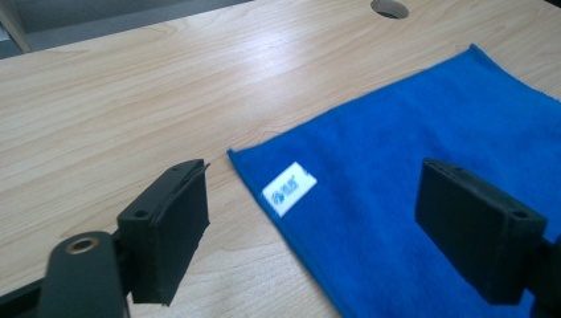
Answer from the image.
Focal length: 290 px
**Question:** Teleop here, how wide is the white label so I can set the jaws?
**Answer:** 0.9 in

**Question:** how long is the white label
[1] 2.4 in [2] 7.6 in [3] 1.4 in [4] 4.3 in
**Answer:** 3

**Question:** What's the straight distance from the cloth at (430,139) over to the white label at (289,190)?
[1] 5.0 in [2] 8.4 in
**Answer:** 1

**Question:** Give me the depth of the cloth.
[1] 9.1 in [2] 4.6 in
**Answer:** 1

